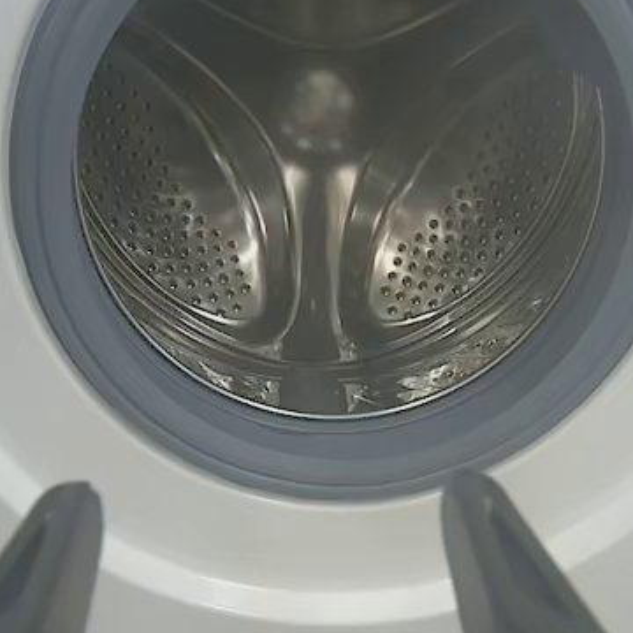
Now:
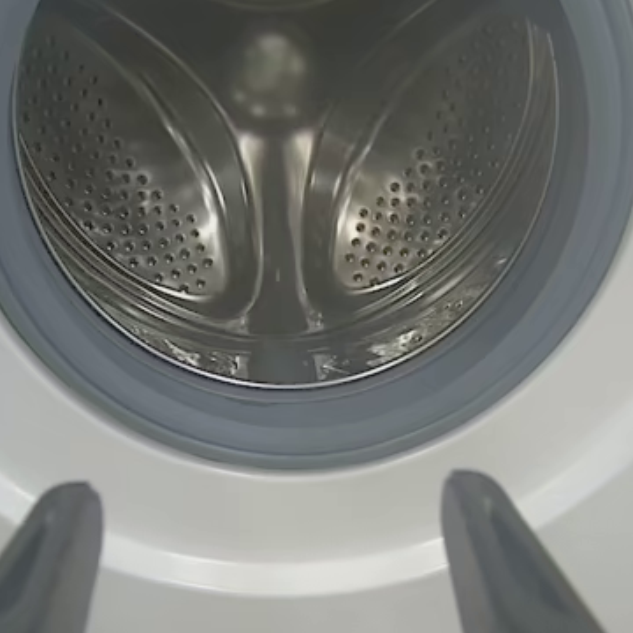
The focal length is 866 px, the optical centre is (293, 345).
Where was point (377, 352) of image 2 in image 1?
[407, 385]
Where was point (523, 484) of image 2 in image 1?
[547, 522]
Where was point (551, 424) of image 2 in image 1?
[581, 470]
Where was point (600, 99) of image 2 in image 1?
out of view
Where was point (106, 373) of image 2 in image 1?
[149, 396]
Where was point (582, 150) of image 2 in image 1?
[627, 204]
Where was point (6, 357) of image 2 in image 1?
[54, 375]
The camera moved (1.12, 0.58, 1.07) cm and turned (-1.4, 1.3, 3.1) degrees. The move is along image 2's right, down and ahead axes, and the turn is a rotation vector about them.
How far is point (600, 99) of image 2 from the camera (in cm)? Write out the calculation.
Match in image 1: out of view, so can't triangulate
Depth by eye: about 38.5 cm
